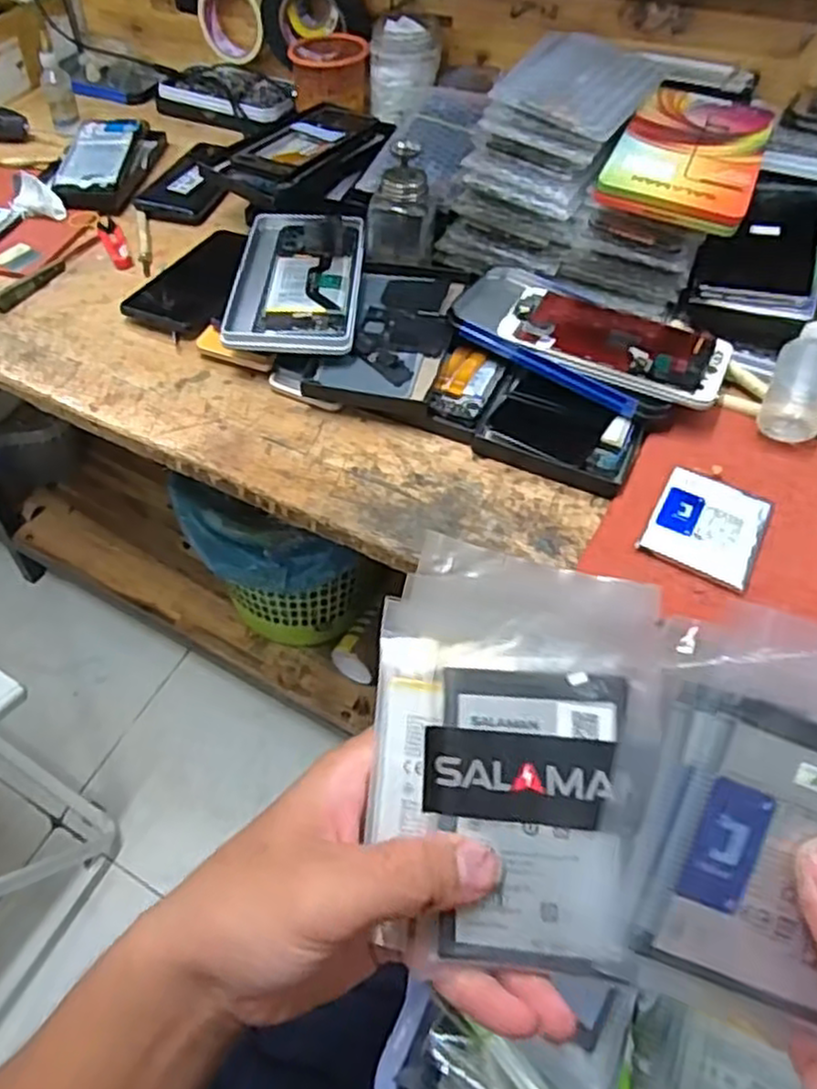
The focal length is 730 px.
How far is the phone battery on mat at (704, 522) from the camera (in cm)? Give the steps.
Opposite edges: (655, 504), (758, 550)
Actual span: about 7.2 cm
Span in pixels = sqrt((758 - 655)^2 + (550 - 504)^2) = 113 px
Depth = focal length * actual span / span in pixels = 730 * 7.2 / 113 = 46.5 cm
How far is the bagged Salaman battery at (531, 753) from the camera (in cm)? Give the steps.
Opposite edges: (506, 554), (506, 968)
Actual span: about 14.9 cm
Span in pixels = 968 - 554 = 414 px
Depth = focal length * actual span / span in pixels = 730 * 14.9 / 414 = 26.3 cm
